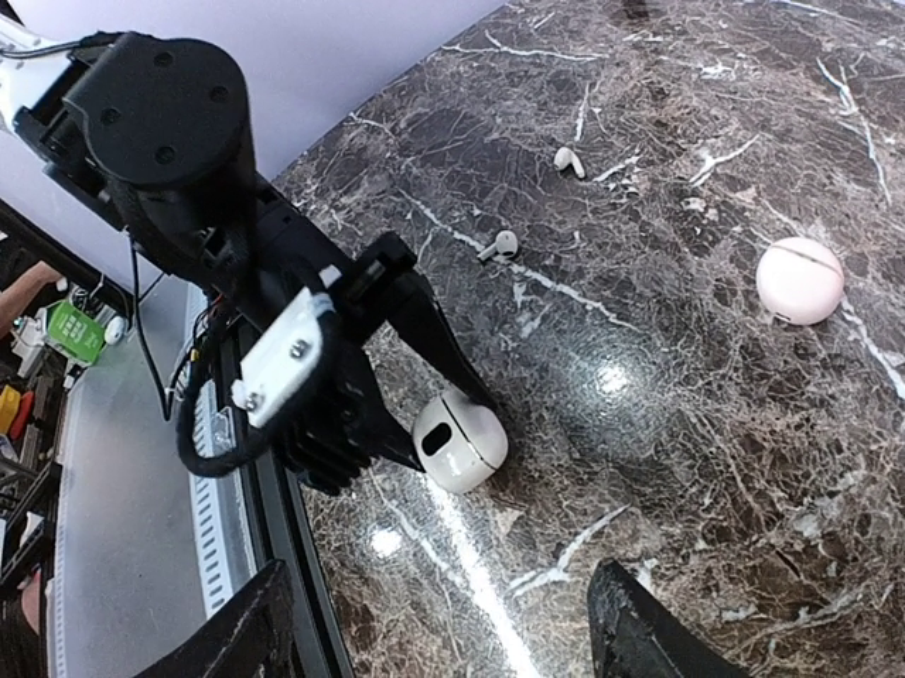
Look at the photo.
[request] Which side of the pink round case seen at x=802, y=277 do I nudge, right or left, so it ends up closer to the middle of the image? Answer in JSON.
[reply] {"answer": "right"}
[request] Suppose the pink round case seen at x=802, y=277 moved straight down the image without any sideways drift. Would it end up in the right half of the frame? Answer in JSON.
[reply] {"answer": "yes"}
